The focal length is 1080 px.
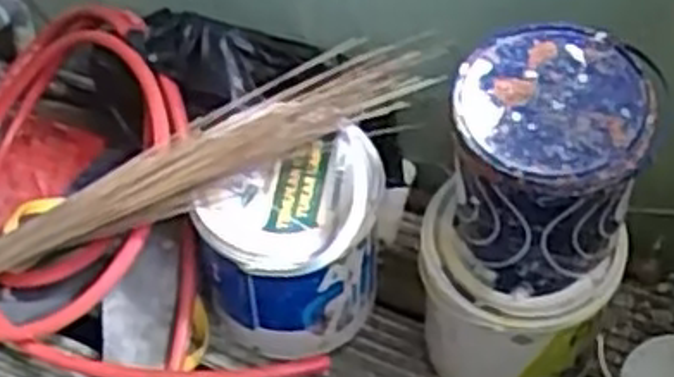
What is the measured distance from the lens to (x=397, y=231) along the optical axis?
117.8cm

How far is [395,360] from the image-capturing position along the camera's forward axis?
1118 mm

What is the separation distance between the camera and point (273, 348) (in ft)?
3.549

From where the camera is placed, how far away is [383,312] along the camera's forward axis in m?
1.148

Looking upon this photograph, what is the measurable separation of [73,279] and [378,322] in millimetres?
317

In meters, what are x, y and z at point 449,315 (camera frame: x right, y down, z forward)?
(0.099, 0.113, 0.962)

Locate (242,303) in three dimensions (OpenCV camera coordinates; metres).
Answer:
(-0.090, 0.110, 1.042)

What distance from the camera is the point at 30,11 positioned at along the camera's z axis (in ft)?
4.114

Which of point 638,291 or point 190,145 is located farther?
point 638,291

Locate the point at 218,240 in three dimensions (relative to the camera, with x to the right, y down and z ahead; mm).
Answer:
(-105, 46, 965)

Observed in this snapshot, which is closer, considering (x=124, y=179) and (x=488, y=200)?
(x=488, y=200)

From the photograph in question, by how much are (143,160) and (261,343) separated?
22.0cm

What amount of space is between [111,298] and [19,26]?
0.363 meters

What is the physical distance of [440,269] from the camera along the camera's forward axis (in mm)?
963

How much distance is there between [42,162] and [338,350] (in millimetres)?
413

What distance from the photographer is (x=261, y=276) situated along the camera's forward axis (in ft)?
3.188

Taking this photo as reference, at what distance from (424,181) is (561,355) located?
28.5 cm

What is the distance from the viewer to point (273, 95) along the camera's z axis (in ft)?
3.208

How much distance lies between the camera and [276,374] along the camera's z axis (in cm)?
103.6

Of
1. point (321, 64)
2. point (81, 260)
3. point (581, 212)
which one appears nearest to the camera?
point (581, 212)

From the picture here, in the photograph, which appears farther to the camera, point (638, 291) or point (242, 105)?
point (638, 291)

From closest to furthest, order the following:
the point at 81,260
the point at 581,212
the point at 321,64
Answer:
the point at 581,212
the point at 321,64
the point at 81,260

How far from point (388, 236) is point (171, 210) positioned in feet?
0.943
